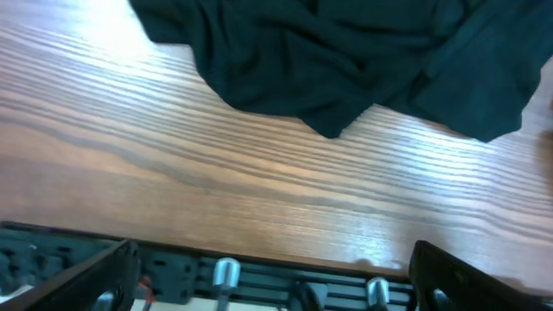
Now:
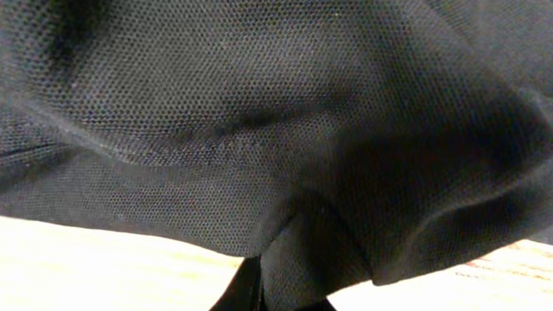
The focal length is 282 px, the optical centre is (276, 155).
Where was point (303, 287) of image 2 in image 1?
on the gripper
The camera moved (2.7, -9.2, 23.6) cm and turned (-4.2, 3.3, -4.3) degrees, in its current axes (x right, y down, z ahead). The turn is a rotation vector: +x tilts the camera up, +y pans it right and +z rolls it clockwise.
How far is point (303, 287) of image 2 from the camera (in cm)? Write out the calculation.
Match in image 1: it moves with the camera, so can't triangulate
Estimated depth ≈ 6.3 cm
